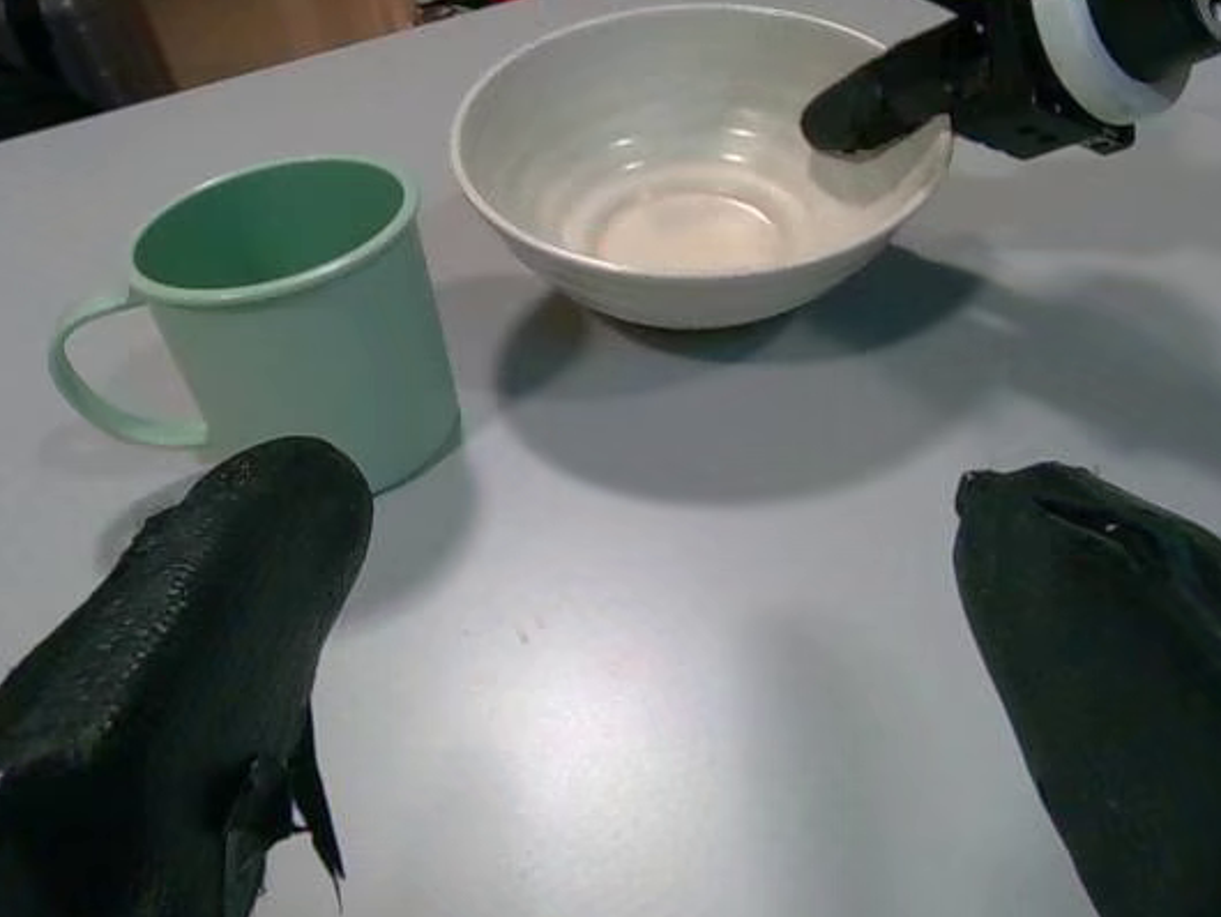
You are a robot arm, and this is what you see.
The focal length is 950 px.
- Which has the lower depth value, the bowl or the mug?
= mug
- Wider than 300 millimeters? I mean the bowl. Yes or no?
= No.
